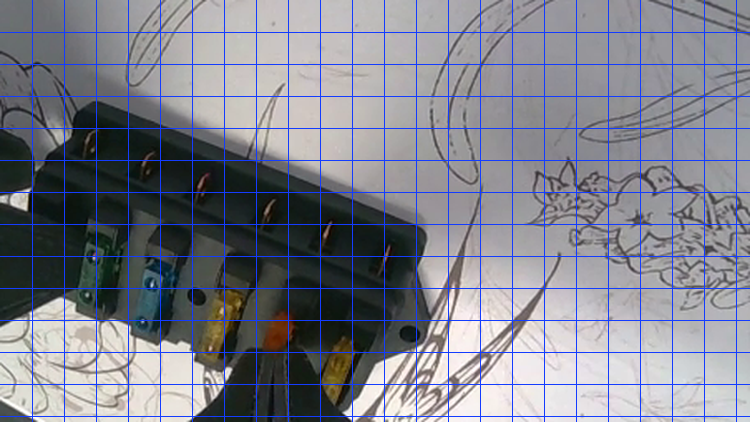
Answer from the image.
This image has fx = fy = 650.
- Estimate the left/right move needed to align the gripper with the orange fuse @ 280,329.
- 0.2 inches to the right
